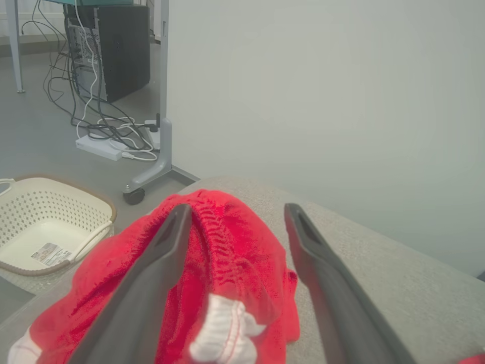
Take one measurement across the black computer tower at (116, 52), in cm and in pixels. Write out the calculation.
Physical span ≈ 44.5 cm
Edge pixels: (69, 53), (149, 52)
Span in pixels = √((149 - 69)² + (53 - 52)²) = 80 px
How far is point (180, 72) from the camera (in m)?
0.66
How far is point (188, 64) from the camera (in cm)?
64.2
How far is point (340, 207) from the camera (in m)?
0.63
